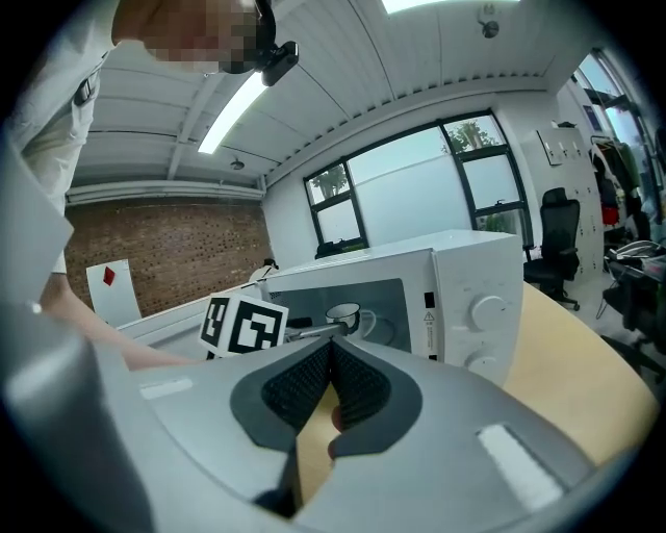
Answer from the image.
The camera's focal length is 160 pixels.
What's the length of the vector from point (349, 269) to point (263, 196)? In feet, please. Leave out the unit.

11.5

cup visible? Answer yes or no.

yes

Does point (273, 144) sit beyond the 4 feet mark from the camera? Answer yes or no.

yes

